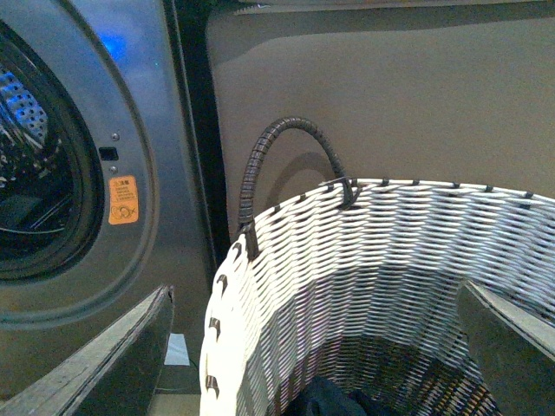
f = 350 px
- I wonder which is closer to the gripper fingertips, the dark navy fabric garment @ x=325, y=403 or the white woven basket @ x=390, y=251.
- That would be the white woven basket.
